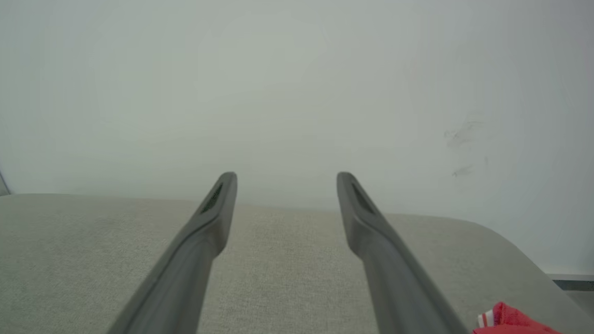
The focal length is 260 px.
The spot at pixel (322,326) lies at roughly 0.265 m from the camera.
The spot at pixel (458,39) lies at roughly 0.533 m from the camera.
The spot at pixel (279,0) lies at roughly 0.526 m from the camera.
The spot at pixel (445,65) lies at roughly 0.554 m from the camera.
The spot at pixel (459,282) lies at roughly 0.332 m from the camera.
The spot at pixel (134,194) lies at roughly 0.726 m from the camera.
